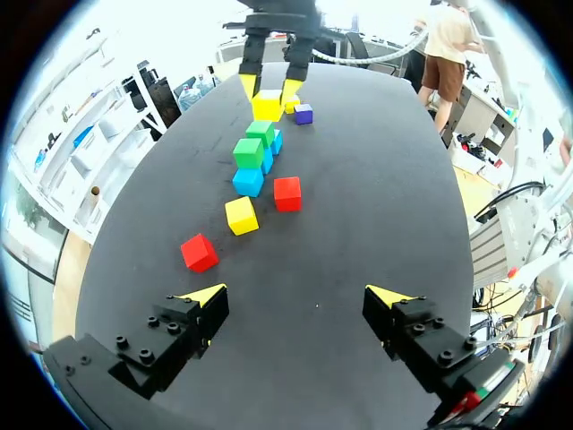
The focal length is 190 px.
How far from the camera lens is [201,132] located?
13.69 inches

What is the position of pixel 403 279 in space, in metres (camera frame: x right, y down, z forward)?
(0.127, 0.070, 0.187)

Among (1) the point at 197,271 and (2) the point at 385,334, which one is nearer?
(2) the point at 385,334

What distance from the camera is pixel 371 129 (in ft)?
1.04

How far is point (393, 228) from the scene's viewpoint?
0.22m

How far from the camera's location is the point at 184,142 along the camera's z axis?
1.102 ft

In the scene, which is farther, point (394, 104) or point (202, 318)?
point (394, 104)

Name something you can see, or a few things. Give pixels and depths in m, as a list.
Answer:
- red cubes (199,253): 0.186 m

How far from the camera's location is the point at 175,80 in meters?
1.40

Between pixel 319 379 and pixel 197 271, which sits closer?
pixel 319 379

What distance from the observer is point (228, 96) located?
433 mm

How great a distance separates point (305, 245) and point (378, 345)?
0.14 m

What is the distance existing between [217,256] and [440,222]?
31.3 centimetres

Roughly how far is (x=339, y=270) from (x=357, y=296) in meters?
0.04

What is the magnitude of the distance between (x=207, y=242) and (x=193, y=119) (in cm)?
37.1

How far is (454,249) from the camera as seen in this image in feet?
0.64

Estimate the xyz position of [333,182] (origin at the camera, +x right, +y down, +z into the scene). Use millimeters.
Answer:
(54, -52, 258)

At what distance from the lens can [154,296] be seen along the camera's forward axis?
0.19 meters
